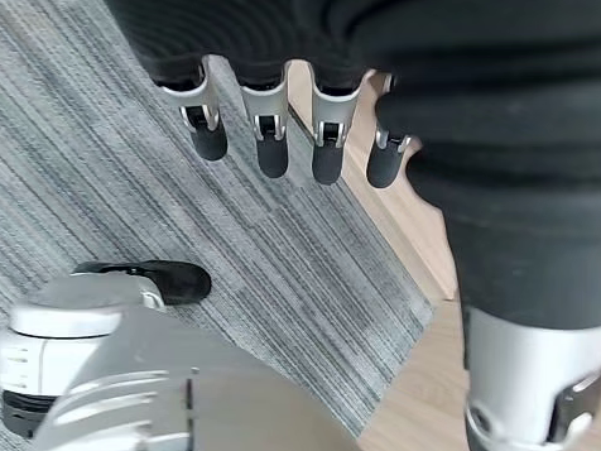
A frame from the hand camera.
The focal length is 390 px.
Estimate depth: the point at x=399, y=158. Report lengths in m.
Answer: 0.154
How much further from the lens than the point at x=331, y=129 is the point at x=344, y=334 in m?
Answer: 0.517
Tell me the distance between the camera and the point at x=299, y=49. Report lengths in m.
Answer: 0.076
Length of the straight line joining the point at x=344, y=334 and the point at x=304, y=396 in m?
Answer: 0.614
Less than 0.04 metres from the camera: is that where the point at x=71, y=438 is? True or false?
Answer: False
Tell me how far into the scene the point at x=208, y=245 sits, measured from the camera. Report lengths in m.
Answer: 0.626
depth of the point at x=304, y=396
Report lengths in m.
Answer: 0.106
